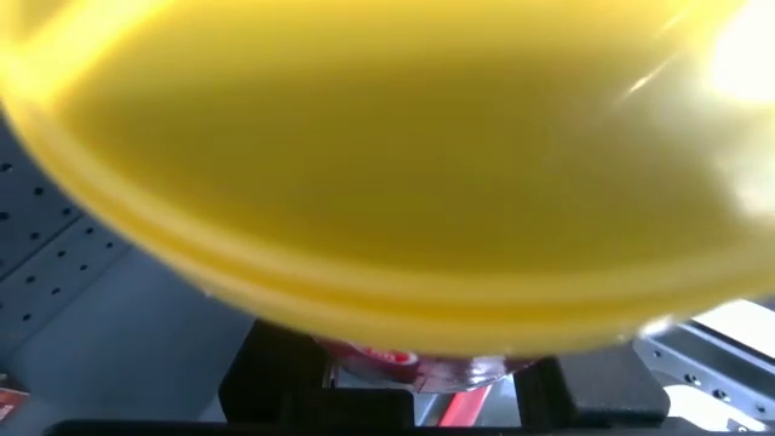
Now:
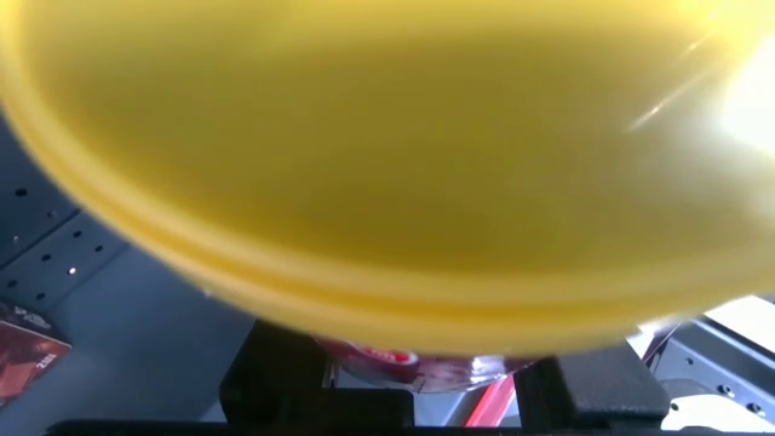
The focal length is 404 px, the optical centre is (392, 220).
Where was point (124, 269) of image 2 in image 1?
[84, 310]
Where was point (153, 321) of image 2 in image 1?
[116, 361]
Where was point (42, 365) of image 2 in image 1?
[0, 417]
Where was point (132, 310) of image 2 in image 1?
[94, 352]
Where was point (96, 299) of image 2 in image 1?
[55, 343]
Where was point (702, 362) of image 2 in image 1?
[673, 355]
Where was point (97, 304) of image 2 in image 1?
[57, 348]
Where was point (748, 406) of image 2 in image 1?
[714, 392]
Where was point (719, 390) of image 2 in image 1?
[686, 379]
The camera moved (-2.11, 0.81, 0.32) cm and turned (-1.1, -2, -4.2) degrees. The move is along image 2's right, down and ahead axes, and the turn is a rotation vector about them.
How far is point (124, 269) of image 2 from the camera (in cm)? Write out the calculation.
Match in image 1: (84, 310)
Lens distortion: small
With the camera's turn undone = (84, 310) rotated by (1.1, 2, 4.2) degrees = (101, 278)
Disparity in x = 101 - 124 = -23 px
Pixels from centre = 101 - 392 = -291 px
Depth = (focal length · move right - pixels from centre · move ahead) / disparity = (404 · (-2.11) - (-291) · 0.32) / (-23) = (-852.44 - (-93.12)) / (-23) = -759.32 / (-23) = 33.0 cm
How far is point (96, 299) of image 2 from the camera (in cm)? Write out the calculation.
Match in image 1: (55, 343)
Lens distortion: small
With the camera's turn undone = (55, 343) rotated by (1.1, 2, 4.2) degrees = (72, 308)
Disparity in x = 72 - 96 = -24 px
Pixels from centre = 72 - 392 = -320 px
Depth = (focal length · move right - pixels from centre · move ahead) / disparity = (404 · (-2.11) - (-320) · 0.32) / (-24) = (-852.44 - (-102.4)) / (-24) = -750.04 / (-24) = 31.3 cm
